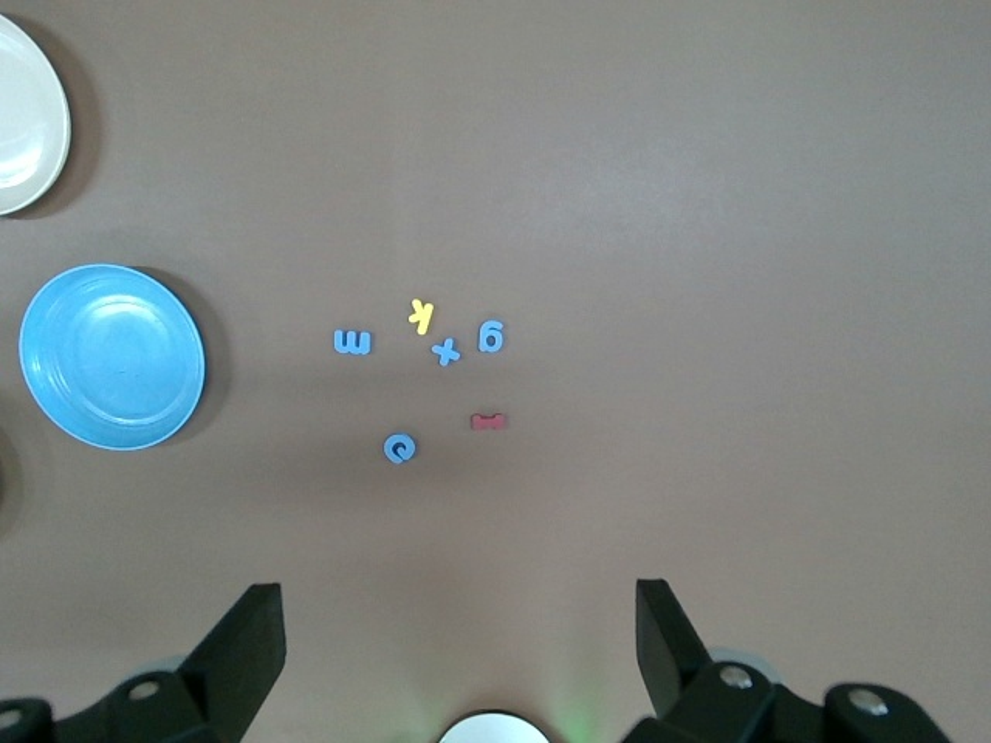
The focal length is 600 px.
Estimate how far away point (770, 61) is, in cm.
57.0
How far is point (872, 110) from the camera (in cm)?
57.3
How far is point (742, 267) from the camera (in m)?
0.606
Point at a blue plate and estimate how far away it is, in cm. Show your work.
Position in the image: (112, 347)
Endpoints: (43, 287), (180, 424)
Size in the image = √((180 − 43)² + (424 − 287)²) = 194 px
True size ≈ 19.7 cm
Depth = focal length × true size / size in the image = 600 × 19.7 / 194 = 60.9 cm
